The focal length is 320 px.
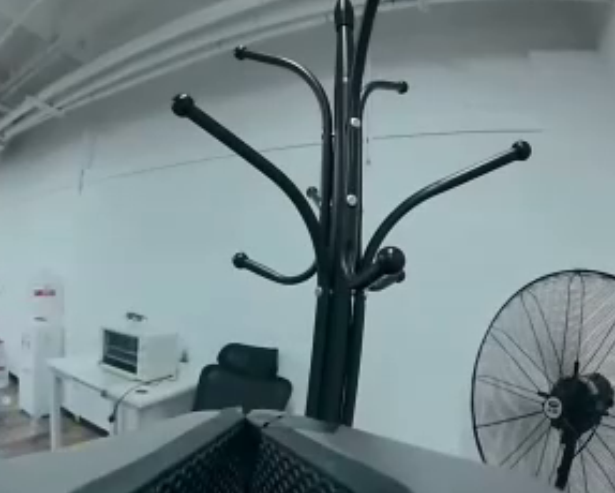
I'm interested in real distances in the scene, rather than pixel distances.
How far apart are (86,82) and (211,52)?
1.085 meters

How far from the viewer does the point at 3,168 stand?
9.959ft

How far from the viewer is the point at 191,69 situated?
7.112 ft

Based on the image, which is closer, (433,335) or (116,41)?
(433,335)

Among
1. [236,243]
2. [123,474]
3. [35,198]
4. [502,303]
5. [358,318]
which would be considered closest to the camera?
[123,474]

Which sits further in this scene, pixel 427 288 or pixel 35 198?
pixel 35 198

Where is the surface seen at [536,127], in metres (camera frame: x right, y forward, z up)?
(1.172, 1.458, 0.588)

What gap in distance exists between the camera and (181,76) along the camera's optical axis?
2192 mm

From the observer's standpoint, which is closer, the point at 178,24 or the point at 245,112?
the point at 178,24

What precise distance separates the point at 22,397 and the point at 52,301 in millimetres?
914

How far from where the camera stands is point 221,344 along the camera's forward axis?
69.00 inches

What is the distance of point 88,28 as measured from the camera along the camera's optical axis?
1980mm

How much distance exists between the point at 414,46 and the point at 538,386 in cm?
178.8

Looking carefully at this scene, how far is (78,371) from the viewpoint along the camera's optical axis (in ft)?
4.693

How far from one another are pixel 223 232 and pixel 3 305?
3.000 metres

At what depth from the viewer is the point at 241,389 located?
1514 mm

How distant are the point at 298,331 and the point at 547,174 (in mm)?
1453

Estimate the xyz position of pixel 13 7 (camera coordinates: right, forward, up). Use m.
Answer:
(-2.420, 1.692, 2.124)

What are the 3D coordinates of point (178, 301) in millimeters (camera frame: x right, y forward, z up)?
(-792, 1879, -344)

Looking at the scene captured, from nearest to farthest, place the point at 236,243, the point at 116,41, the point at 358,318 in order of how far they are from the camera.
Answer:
the point at 358,318
the point at 236,243
the point at 116,41

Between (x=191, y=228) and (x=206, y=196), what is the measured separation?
0.225 metres

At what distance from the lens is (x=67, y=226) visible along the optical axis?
2.367 m

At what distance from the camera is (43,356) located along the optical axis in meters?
2.029
